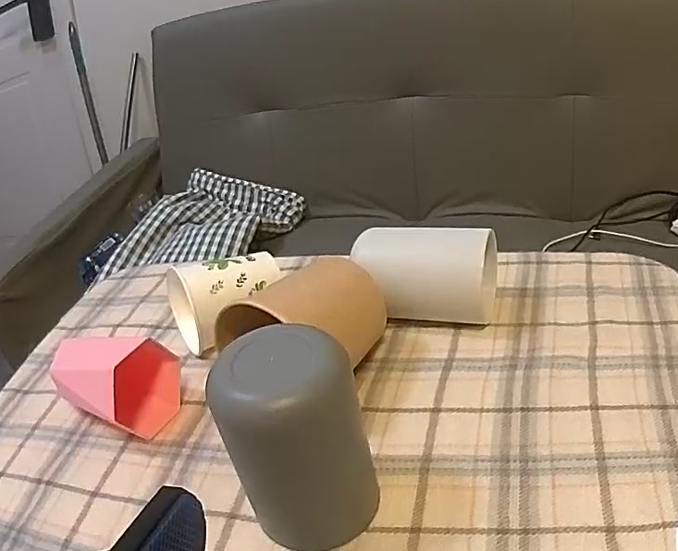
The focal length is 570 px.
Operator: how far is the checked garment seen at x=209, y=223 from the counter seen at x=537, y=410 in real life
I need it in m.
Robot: About 0.858 m apart.
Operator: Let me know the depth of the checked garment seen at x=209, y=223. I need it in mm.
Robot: Depth: 1080 mm.
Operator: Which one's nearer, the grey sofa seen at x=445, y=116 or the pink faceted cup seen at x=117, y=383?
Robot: The pink faceted cup is the nearer one.
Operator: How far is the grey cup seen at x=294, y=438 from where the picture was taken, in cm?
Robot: 23.4 cm from the camera.
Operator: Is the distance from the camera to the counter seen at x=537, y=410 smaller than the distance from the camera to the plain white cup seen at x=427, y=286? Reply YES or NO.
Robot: YES
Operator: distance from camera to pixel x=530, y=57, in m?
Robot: That's 0.916 m.
